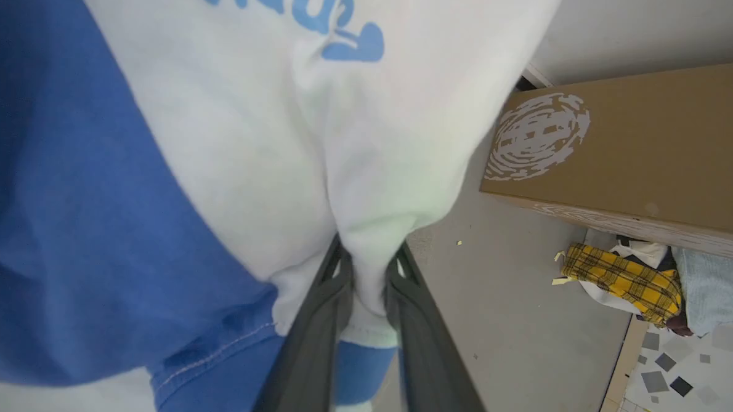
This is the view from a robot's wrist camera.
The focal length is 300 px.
distance from camera to the brown cardboard box at [642, 151]? Round it.
=> The camera is 49 centimetres from the brown cardboard box at [642, 151].
How far apart are the spot at [617, 33] and the spot at [562, 404] in real space, point to point? Round it.
=> Around 126 centimetres.
If I drew a straight line from the spot at [643, 396] to the brown cardboard box at [642, 151], how long would it be? Round it.
=> The distance is about 148 centimetres.
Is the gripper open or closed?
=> The gripper looks closed on a fold of the white fabric.
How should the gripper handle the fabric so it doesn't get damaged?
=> Hold it gently and avoid yanking.
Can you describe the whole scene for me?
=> A blue and white piece of fabric fills much of the view, with dark gripper fingers at the bottom. To the right is a brown cardboard box with a pale round printed pattern, above a plain grey surface. Near the lower right are some crumpled cloths, including a yellow and black plaid one, and a patterned surface with grey and black shapes.
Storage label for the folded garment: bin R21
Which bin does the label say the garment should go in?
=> The label says it should go in bin R21.
